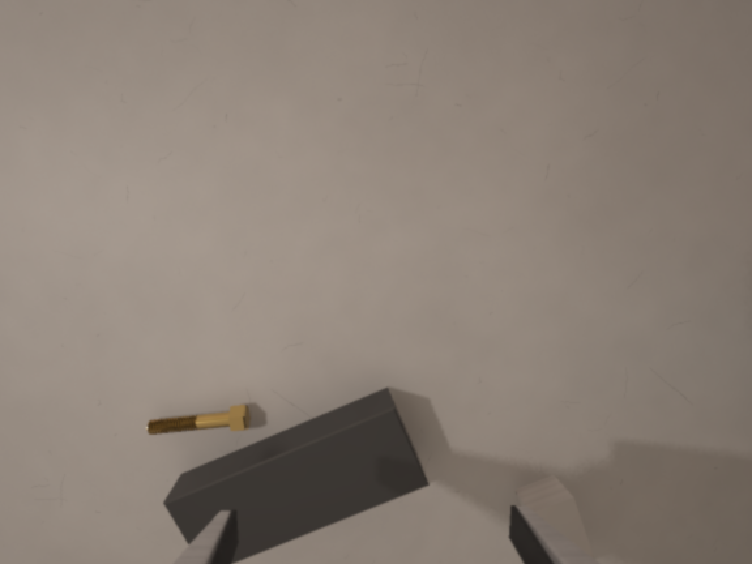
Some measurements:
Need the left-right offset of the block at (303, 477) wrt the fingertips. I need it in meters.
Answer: Centering the tool tip on the block at (303, 477) calls for a sideways translation of 0.028m left.
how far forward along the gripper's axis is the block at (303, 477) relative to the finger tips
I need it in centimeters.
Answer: In the pointing direction, the distance still to close between the jaws and the block at (303, 477) is 6.3cm.
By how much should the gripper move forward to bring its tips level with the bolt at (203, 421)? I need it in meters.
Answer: The approach-axis offset between the TCP and the bolt at (203, 421) is 0.078m.
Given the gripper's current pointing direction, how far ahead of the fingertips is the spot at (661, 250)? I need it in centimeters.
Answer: The fingertips would draw even with the spot at (661, 250) after a forward move of 8.9cm.
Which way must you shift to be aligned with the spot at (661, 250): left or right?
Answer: To reach the spot at (661, 250), the hand has to go right.
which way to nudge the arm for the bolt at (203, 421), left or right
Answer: Relative to my fingers, the bolt at (203, 421) is on my left.
